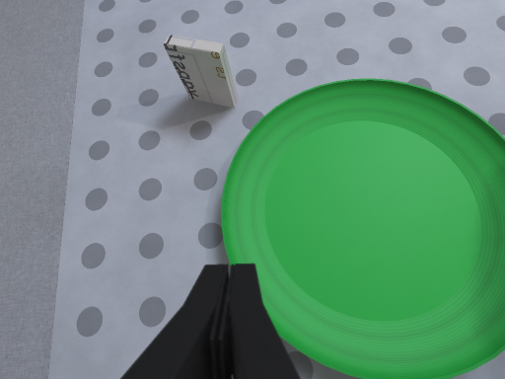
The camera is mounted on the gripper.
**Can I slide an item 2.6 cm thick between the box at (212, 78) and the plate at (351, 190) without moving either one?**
yes

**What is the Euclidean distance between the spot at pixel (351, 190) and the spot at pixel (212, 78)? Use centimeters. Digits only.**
15.3

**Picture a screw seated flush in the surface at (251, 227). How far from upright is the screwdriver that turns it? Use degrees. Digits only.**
19

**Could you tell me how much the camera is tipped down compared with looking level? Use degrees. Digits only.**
69

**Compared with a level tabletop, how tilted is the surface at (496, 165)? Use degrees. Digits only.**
25

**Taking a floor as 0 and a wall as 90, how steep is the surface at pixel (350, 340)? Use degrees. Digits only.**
20

